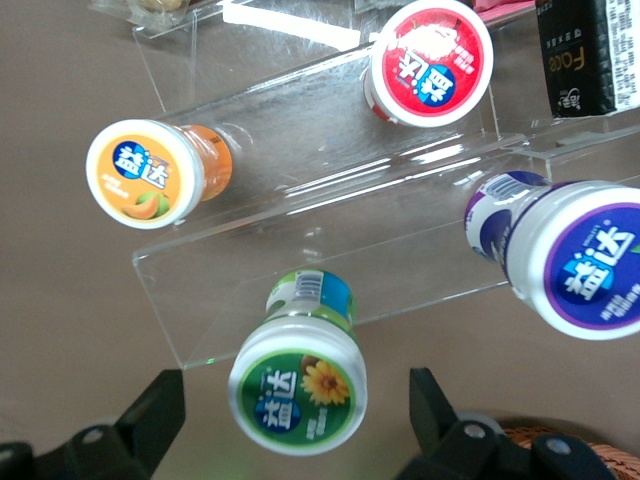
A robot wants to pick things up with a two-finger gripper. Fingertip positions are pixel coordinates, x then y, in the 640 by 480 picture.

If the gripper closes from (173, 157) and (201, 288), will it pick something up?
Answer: No

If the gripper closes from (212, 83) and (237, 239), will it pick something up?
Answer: No

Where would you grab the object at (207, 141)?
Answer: [[147, 103], [183, 237]]

